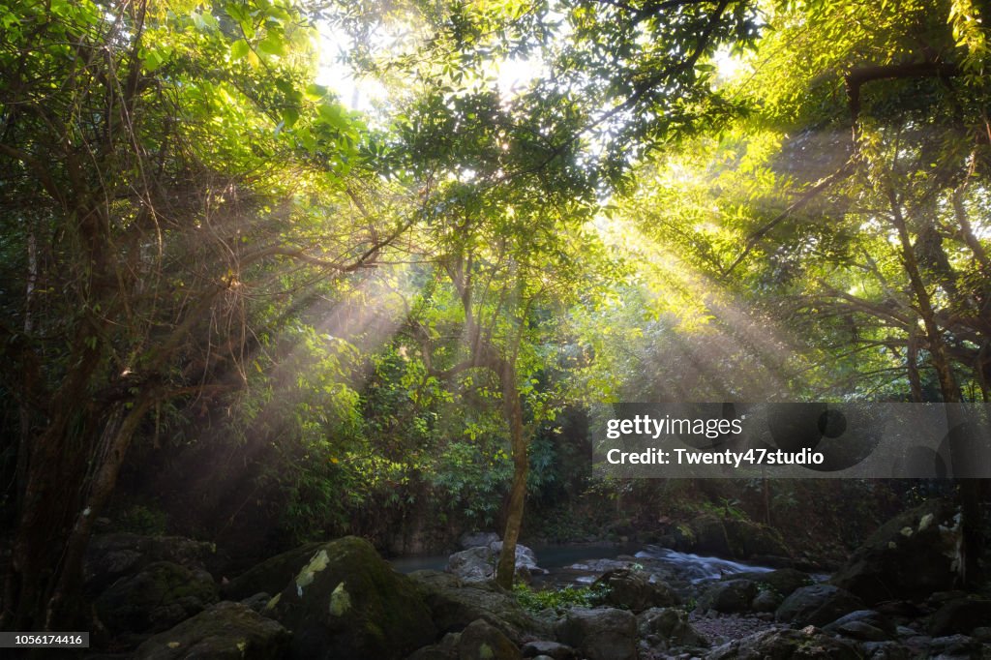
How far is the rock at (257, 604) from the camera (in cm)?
591.6
